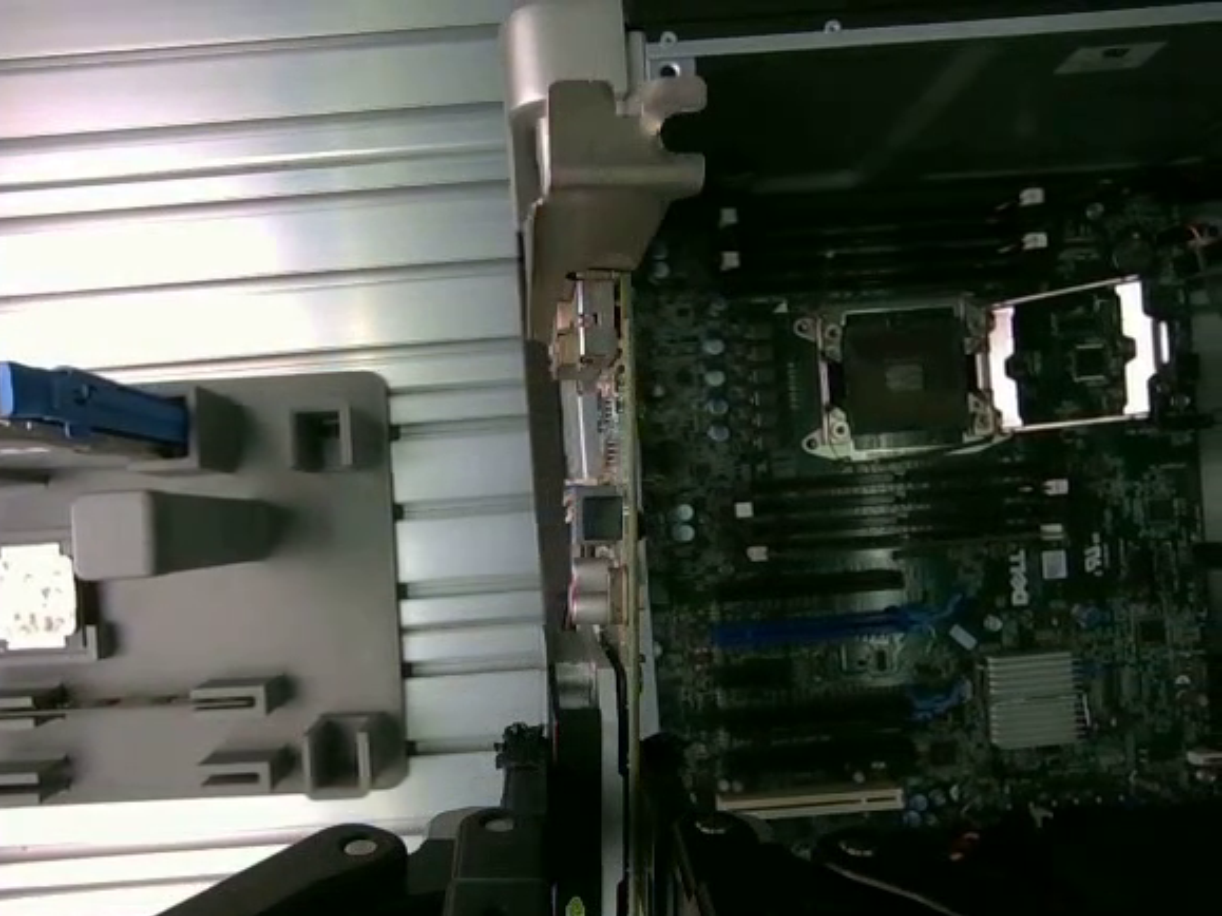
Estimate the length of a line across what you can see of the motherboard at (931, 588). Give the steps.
Physical span: about 29.6 cm
Opposite edges: (917, 208), (941, 822)
Span in the image = sqrt((941 - 917)^2 + (822 - 208)^2) = 614 px
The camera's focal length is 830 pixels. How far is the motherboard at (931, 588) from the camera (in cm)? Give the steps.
Depth = focal length * physical span / span in the image = 830 * 29.6 / 614 = 40.0 cm
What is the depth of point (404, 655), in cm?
41.8
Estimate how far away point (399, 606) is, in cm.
41.8
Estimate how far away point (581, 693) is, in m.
0.148
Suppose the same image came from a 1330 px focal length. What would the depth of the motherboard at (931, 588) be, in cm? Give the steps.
Depth = focal length * physical span / span in the image = 1330 * 29.6 / 614 = 64.1 cm
